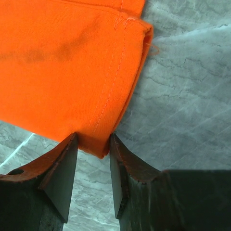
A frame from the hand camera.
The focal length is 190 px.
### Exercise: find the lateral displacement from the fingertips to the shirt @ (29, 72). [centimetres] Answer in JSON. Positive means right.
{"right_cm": -4.8}

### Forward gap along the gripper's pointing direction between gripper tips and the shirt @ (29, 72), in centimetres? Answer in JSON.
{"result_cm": 3.4}

